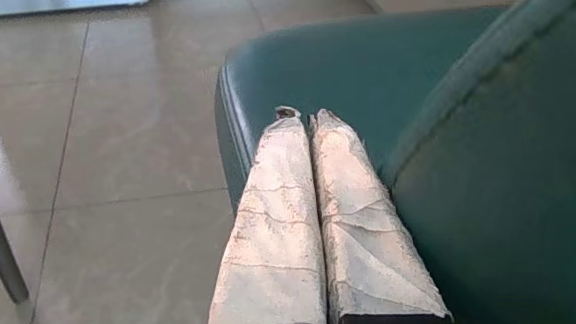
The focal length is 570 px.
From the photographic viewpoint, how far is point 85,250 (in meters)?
1.096

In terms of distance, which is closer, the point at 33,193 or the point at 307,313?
the point at 307,313

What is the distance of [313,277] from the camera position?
9.1 centimetres

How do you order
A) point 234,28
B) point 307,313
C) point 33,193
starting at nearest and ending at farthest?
point 307,313 → point 33,193 → point 234,28

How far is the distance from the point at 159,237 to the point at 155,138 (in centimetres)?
37.0

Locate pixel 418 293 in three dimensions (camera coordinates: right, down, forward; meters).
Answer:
(0.020, 0.020, 0.087)

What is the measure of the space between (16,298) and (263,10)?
143.8 cm

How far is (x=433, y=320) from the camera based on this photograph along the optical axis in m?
0.083

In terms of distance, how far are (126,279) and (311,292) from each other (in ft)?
3.329

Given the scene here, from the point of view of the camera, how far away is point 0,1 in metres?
1.991

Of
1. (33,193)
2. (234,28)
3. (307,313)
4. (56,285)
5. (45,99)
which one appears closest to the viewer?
(307,313)

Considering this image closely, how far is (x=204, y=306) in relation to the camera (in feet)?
3.233

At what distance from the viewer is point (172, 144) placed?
139.7cm

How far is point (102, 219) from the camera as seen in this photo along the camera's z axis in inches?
46.15

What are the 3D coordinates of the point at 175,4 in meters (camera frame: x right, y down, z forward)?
(-0.435, -0.607, 2.156)

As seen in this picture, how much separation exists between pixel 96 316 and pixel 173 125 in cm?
61.7

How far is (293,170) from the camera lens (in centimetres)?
11.6

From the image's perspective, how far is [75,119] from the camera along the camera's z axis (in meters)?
1.488

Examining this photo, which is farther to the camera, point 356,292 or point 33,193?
point 33,193

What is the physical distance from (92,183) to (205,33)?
83.9 centimetres

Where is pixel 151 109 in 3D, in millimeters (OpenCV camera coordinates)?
(-376, -143, 1529)

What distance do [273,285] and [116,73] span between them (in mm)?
1717

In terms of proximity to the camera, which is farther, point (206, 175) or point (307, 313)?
point (206, 175)
